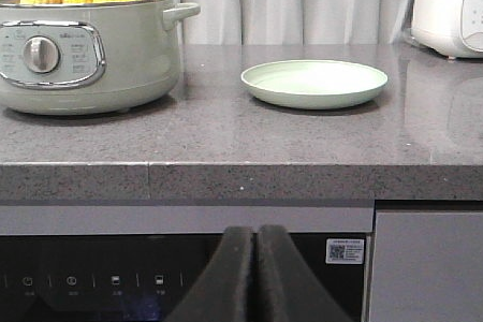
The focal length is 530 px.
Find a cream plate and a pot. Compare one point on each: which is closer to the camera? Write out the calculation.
Cream plate: at (293, 84), depth: about 77.4 cm
Pot: at (104, 57), depth: about 60.4 cm
Comparison: 60.4 < 77.4
Closer to the camera: pot
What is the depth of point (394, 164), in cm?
51.8
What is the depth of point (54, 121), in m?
0.637
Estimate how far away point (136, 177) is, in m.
0.525
